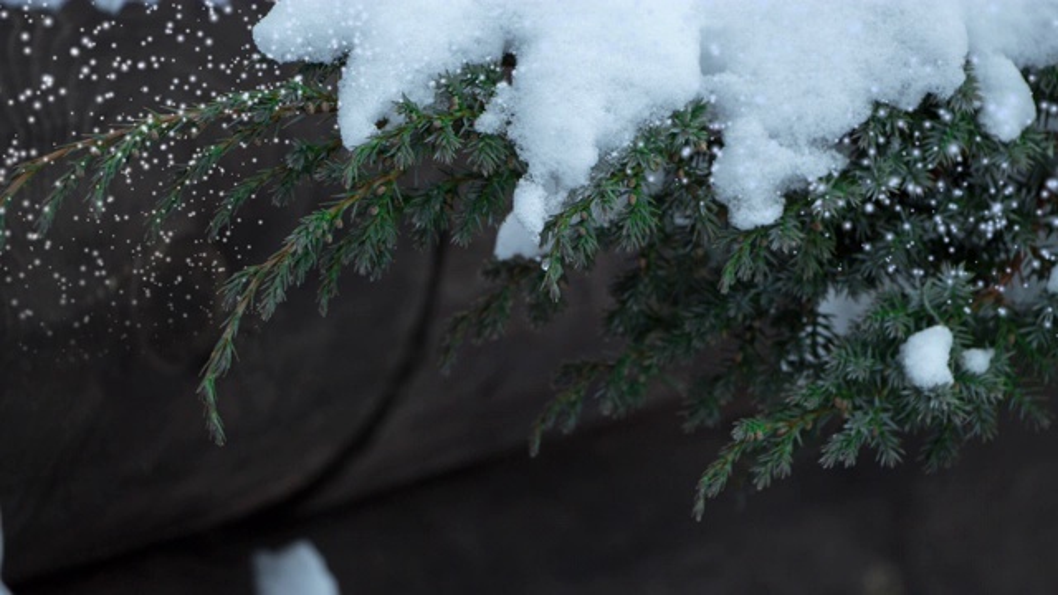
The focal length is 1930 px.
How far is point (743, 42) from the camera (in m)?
0.782
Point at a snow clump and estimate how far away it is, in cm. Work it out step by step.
Pixel: (928, 357)
Edges: (924, 387), (933, 326)
Size in the image = √((933 - 924)² + (387 - 326)²) = 62 px
Physical size ≈ 2.5 cm
Depth = focal length × physical size / size in the image = 1930 × 2.5 / 62 = 77.8 cm
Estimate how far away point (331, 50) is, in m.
0.789
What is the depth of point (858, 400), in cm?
80.5
